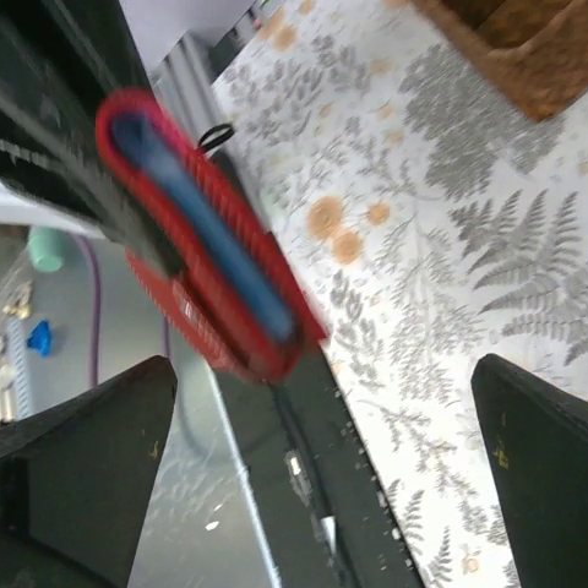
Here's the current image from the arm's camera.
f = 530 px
Query: Operator question: is the wicker basket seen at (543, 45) on the right of the gripper? True or false?
Result: true
Query: Quick check: fingertips to the wicker basket, along the approach axis, how far in cm?
Result: 22.6 cm ahead.
